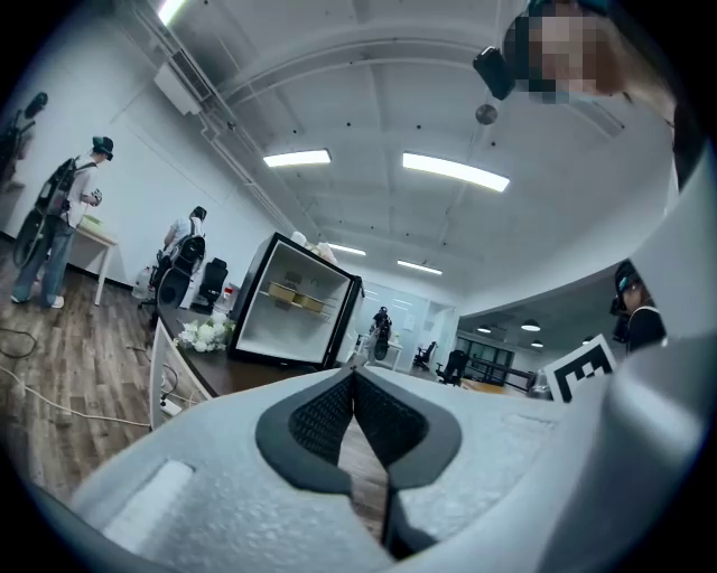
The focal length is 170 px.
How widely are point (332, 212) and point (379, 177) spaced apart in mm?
2078

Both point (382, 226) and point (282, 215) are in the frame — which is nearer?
point (282, 215)

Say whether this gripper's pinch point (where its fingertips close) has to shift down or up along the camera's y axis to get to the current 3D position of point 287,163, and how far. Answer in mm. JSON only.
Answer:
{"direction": "up", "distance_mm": 1944}

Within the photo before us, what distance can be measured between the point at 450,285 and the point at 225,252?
630.8cm

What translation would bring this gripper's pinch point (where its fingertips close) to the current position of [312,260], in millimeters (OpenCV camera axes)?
(-184, -149, 577)

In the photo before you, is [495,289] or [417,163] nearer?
[417,163]

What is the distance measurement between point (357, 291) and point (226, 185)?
12.729 feet

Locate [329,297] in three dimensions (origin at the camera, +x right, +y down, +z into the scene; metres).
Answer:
(-0.127, 0.072, 0.867)

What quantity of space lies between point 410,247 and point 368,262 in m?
1.579

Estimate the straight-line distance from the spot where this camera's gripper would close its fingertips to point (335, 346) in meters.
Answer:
0.689

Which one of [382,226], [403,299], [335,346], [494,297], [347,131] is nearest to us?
[335,346]

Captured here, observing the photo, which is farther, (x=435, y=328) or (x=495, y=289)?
(x=435, y=328)

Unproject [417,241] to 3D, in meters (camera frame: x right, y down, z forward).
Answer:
(1.833, -1.231, 4.686)

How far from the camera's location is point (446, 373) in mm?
3367

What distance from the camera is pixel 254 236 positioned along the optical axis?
3.801 m

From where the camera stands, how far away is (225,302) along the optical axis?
0.589 meters

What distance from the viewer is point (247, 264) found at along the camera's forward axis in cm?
374.9

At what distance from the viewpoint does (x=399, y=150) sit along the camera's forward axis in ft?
7.639

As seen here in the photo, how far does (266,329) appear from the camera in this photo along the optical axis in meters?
0.763

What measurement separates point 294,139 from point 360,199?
200.2cm

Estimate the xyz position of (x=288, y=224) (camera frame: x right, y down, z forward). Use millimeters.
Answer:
(-1804, -1615, 4321)

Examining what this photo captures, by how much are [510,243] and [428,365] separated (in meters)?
4.162

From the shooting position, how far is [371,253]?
6.016m

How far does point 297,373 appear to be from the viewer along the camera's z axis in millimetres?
638

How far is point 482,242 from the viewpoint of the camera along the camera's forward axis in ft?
11.714

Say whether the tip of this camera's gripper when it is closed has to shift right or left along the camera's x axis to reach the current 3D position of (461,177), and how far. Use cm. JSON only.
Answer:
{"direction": "right", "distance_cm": 120.9}

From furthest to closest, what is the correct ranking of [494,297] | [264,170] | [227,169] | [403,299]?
[403,299], [494,297], [264,170], [227,169]
